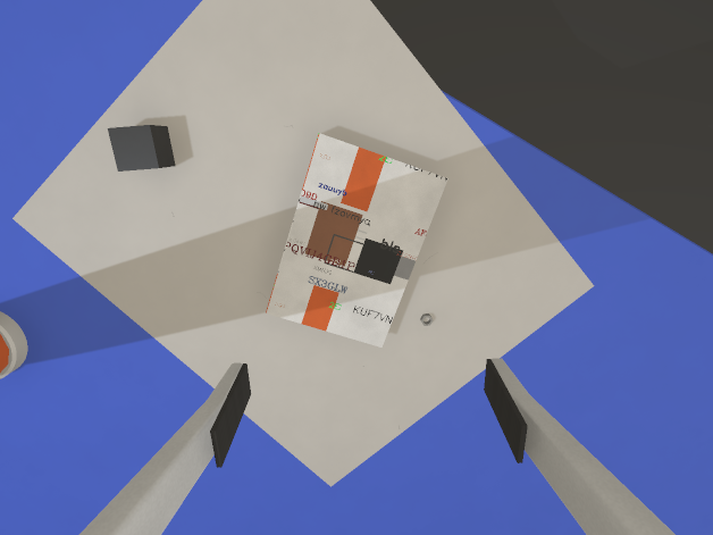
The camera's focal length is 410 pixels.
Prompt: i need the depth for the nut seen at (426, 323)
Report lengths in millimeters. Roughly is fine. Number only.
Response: 495

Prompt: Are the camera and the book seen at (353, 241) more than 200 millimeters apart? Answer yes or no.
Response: Yes

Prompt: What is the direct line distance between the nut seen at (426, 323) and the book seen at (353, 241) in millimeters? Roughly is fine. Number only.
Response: 142

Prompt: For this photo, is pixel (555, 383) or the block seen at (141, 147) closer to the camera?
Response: block seen at (141, 147)

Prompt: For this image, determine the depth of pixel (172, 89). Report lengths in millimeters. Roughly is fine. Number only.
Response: 419

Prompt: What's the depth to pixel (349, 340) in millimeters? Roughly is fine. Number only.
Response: 504

